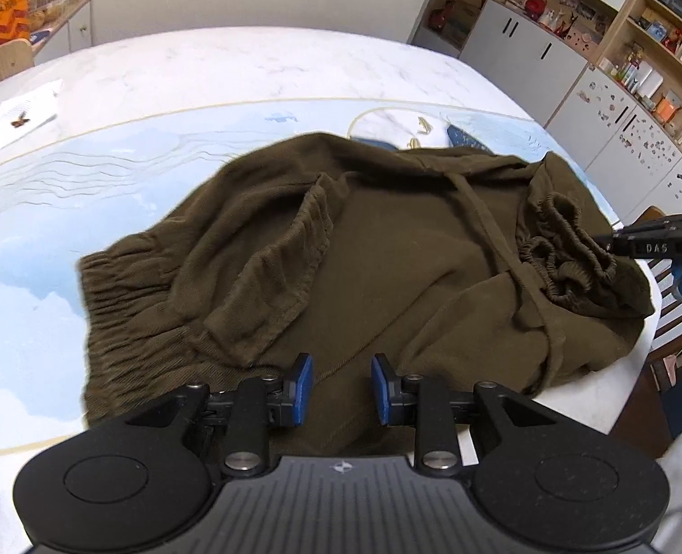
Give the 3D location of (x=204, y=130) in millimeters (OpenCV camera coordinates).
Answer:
(-129, -139, 281)

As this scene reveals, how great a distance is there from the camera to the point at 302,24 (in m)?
1.027

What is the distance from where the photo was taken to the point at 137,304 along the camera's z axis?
0.392 ft

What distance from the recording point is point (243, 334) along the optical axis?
0.442 feet

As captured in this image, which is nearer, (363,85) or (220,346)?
(220,346)

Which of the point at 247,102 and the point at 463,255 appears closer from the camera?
the point at 463,255

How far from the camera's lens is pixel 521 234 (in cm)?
23.5

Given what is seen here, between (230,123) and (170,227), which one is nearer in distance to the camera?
(170,227)

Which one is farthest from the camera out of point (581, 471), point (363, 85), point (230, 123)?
point (363, 85)

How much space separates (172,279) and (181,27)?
124.2cm

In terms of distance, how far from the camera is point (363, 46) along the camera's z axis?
556mm

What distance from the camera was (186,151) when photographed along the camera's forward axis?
0.849 feet

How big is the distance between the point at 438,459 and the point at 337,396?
87 millimetres

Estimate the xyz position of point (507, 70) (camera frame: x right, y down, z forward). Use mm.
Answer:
(1325, -1658, 2089)

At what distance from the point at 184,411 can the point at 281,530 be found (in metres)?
0.046

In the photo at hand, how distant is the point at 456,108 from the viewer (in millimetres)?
479

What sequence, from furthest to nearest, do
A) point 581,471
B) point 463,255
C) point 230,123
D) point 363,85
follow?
point 363,85 → point 230,123 → point 463,255 → point 581,471

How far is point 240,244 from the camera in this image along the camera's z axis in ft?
0.504

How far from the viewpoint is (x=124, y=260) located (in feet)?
0.391

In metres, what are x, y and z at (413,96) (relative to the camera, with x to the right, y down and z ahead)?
(0.109, -0.274, 0.453)

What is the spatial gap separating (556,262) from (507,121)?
1.489ft

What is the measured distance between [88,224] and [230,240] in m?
0.143

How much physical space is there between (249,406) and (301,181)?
13.0 cm
